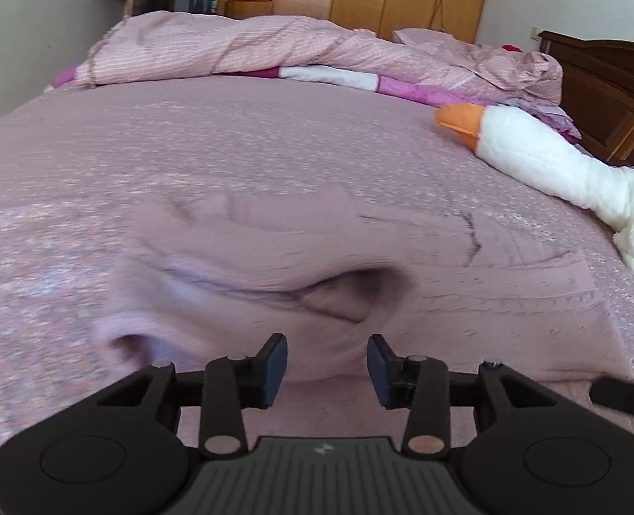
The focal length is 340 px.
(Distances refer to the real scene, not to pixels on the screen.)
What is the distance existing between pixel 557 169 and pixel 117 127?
0.740 meters

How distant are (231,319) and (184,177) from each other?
0.733 feet

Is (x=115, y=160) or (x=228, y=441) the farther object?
(x=115, y=160)

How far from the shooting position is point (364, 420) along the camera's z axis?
0.587 ft

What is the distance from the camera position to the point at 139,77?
2.328 feet

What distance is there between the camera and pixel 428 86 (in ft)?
3.134

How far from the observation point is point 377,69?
0.911 m

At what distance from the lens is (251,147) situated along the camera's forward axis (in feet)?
1.482

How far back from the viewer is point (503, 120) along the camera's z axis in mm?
506

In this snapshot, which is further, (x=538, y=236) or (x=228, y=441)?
(x=538, y=236)

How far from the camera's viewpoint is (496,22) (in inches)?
73.38

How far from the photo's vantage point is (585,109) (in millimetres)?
1092

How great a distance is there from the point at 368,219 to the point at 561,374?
235 mm

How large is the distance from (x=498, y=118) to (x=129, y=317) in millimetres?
610

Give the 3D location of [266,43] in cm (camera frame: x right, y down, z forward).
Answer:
(-14.5, -60.3, 83.1)

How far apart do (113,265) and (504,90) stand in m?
1.262

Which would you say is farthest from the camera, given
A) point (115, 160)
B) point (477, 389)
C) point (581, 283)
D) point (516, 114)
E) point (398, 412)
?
point (516, 114)

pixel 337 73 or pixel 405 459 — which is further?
pixel 337 73

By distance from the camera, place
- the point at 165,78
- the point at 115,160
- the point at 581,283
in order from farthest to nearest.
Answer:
the point at 165,78 → the point at 115,160 → the point at 581,283

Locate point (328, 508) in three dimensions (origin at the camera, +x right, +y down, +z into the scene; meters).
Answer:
(0.002, 0.039, 0.044)

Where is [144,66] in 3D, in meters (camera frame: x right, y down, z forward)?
(-0.438, -0.484, 0.696)

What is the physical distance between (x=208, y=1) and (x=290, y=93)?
295.4cm

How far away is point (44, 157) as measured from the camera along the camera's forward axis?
1.210 ft
